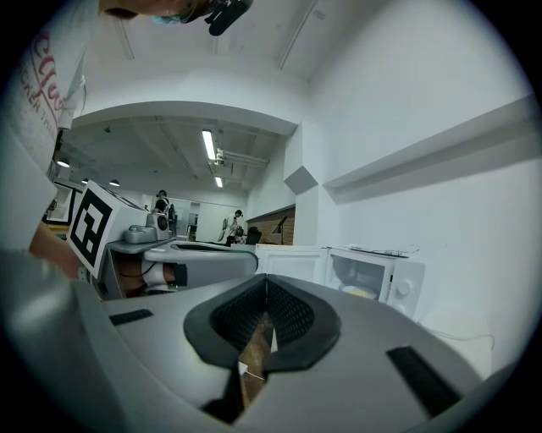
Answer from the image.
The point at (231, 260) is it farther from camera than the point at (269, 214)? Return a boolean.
False
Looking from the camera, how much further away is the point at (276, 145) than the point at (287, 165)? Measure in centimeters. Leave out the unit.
145
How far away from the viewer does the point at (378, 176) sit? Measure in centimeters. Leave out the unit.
67
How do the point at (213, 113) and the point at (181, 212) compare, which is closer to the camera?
point at (213, 113)
